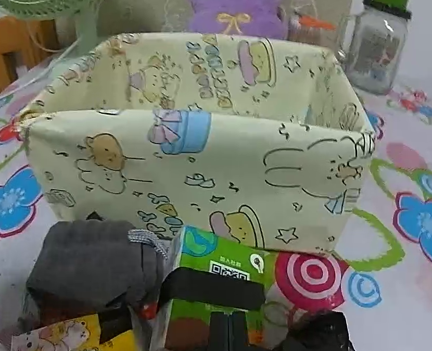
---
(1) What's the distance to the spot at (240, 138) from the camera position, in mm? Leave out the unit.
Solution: 148
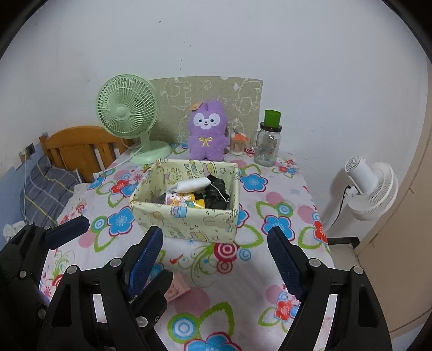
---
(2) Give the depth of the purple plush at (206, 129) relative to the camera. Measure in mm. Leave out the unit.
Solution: 534
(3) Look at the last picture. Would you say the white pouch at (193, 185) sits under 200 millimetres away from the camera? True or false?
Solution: False.
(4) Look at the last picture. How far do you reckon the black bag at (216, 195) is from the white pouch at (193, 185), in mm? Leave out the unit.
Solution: 52
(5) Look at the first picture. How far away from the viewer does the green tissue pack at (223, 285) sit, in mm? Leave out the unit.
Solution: 155
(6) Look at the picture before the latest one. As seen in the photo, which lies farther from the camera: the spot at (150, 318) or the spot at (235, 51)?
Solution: spot at (235, 51)
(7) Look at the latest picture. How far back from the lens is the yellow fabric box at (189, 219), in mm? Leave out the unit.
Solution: 273
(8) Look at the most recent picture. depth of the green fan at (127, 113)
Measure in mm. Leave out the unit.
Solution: 405
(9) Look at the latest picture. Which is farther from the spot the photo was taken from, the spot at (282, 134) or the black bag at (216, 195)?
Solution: spot at (282, 134)
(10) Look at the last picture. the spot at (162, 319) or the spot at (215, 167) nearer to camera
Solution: spot at (162, 319)
